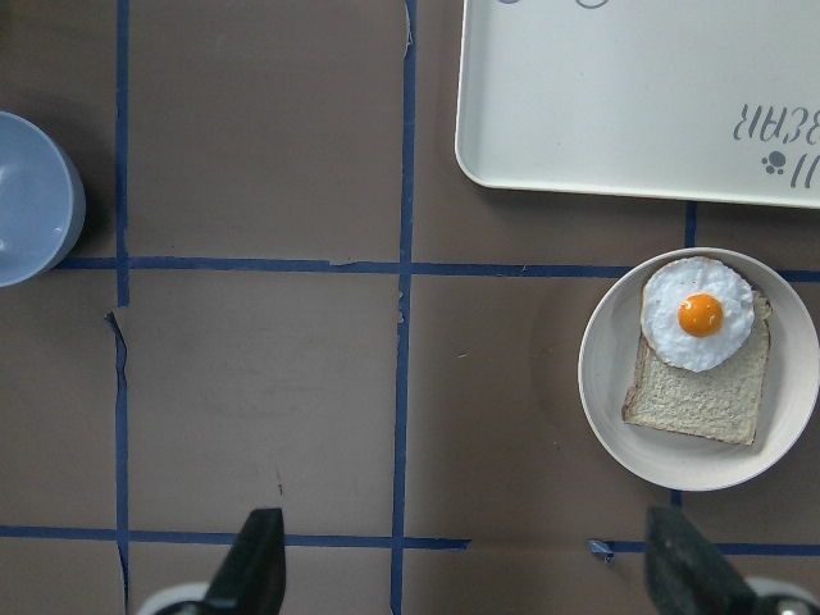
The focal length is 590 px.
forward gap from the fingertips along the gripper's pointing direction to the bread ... 328 millimeters
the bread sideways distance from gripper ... 237 millimeters to the right
